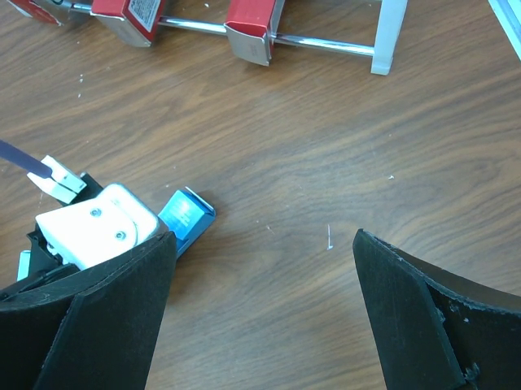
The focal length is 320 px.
Lining my fingers up with the box at pixel <252, 19> takes a sideways move of 11 millimetres left.
Projected onto the approach axis, the distance from the fingertips to the box at pixel <252, 19> comes to 207 millimetres.
